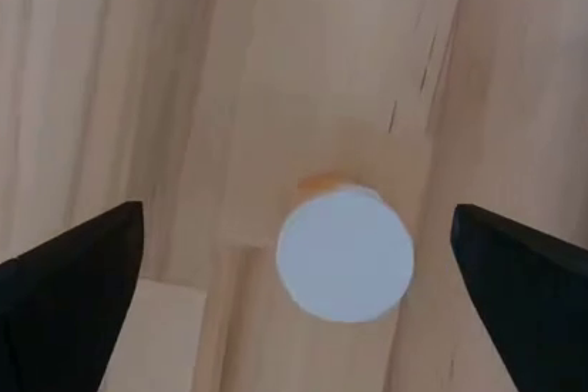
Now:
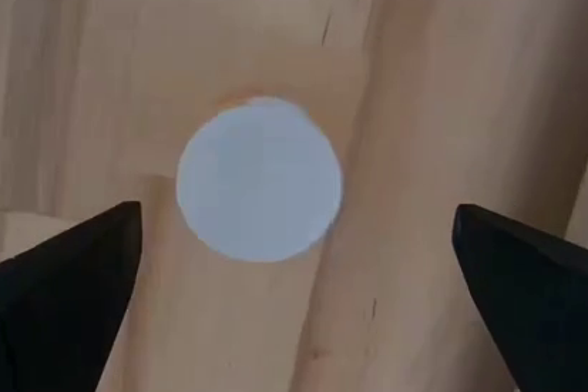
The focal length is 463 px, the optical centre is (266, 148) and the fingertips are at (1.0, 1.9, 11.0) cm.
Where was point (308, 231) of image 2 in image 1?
[386, 294]
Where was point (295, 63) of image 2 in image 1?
[367, 147]
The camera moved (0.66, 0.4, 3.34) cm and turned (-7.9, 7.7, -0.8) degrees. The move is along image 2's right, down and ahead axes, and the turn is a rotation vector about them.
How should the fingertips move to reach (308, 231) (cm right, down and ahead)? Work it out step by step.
Same point in image 1: (386, 294)
Lens distortion: small
With the camera's turn undone = (386, 294) rotated by (7.9, -7.7, 0.8) degrees = (317, 225)
Parallax in x = 317 − 308 = 9 px, too small to triangulate
Depth by eye ≈ 12.5 cm
Right of the camera = (x − centre x) × depth ÷ focal length = (308 − 266) × 12.5 ÷ 463 = 1.1 cm
Down from the camera = (y − centre y) × depth ÷ focal length = (231 − 148) × 12.5 ÷ 463 = 2.2 cm
Offset = (right, down, depth) − fingertips = (1.1, 2.2, 12.5) − (1.0, 1.9, 11.0) = (0.1, 0.3, 1.5) cm
Between the fingers? maybe
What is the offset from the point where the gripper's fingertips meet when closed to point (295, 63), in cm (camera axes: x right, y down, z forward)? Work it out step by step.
Same point in image 1: (367, 147)
Lens distortion: small
With the camera's turn undone = (367, 147) rotated by (7.9, -7.7, 0.8) degrees = (304, 84)
Parallax in y = 84 − 63 = 21 px
Pixels from centre = 84 − 148 = -64 px
Depth = (focal length × move down − pixels from centre × move ahead) ÷ parallax = (463 × 0.4 − (-64) × 3.34) ÷ 21 = (185.2 − (-213.76)) ÷ 21 = 398.96 ÷ 21 = 19.0 cm
Right of the camera = (x − centre x) × depth ÷ focal length = (295 − 266) × 19.0 ÷ 463 = 1.2 cm
Down from the camera = (y − centre y) × depth ÷ focal length = (63 − 148) × 19.0 ÷ 463 = -3.5 cm
Offset = (right, down, depth) − fingertips = (1.2, -3.5, 19.0) − (1.0, 1.9, 11.0) = (0.2, -5.4, 8.0) cm
Between the fingers? no
